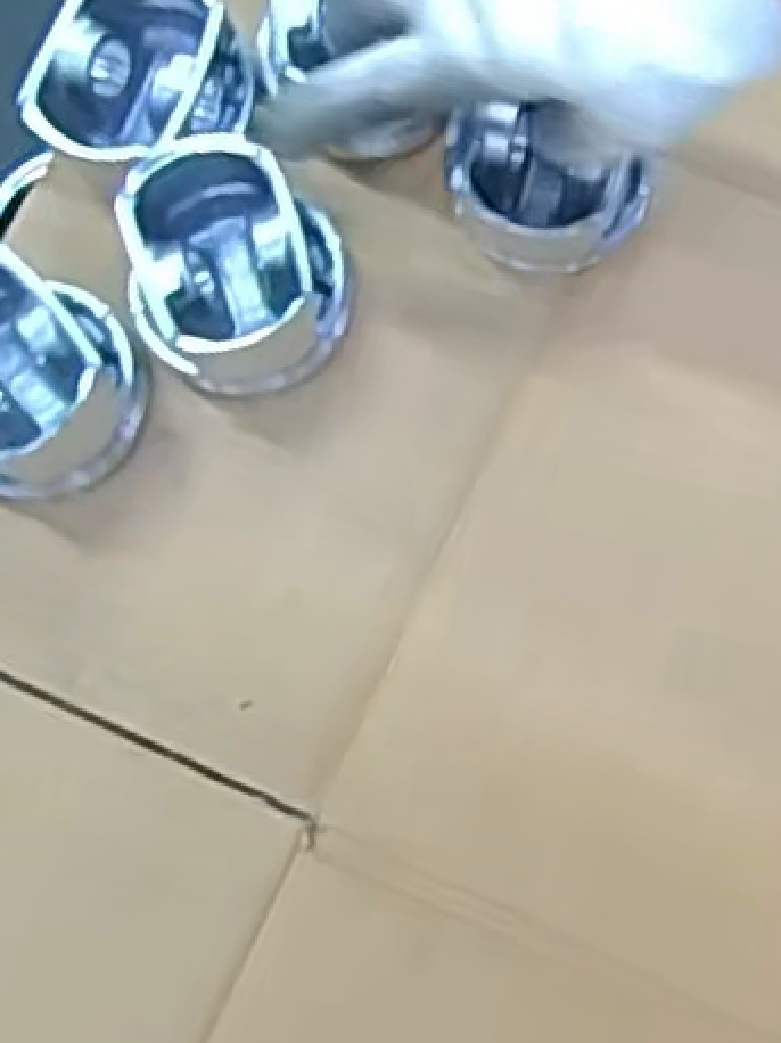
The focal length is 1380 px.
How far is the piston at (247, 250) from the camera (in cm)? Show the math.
Endpoints: (232, 133), (232, 398)
Physical size: about 9.1 cm
Size in the image = 398 - 133 = 265 px
Depth = focal length * physical size / size in the image = 1380 * 9.1 / 265 = 47.4 cm
